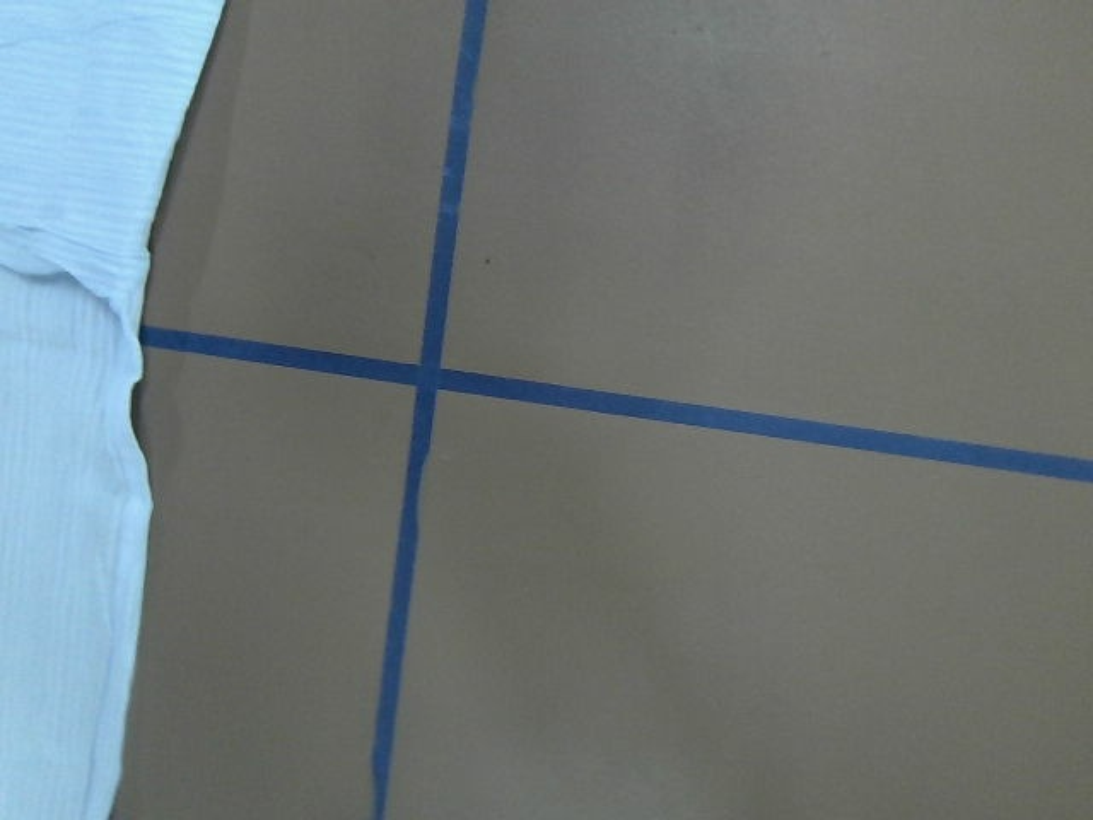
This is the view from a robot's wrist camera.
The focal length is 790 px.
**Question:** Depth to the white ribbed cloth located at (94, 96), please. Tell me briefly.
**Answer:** The white ribbed cloth located at (94, 96) has a depth from the camera of 36 centimetres.

